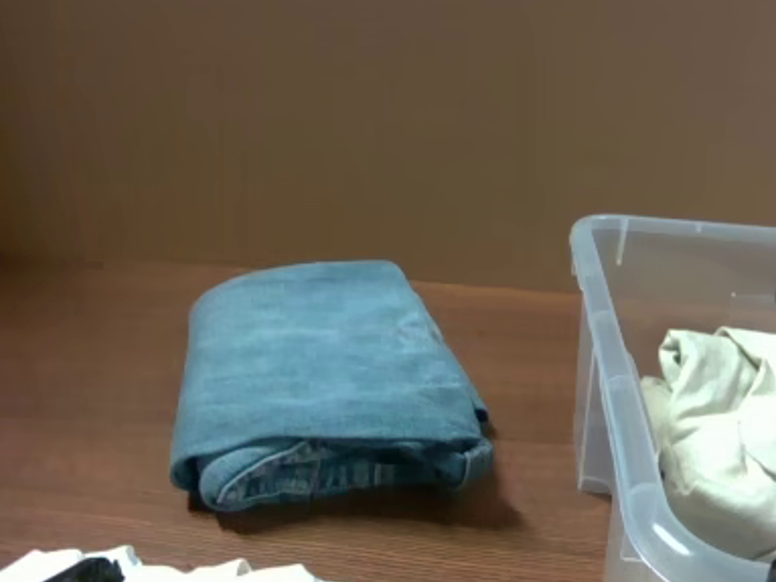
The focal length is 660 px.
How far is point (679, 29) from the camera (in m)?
0.499
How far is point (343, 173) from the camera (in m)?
0.581
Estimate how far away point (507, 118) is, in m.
0.545
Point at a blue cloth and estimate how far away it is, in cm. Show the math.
Location: (331, 404)
Endpoints: (182, 396), (460, 368)
Apparent size = sqrt((460 - 182)^2 + (396 - 368)^2) = 279 px
Actual size ≈ 16.3 cm
Distance = focal length * actual size / apparent size = 660 * 16.3 / 279 = 38.6 cm
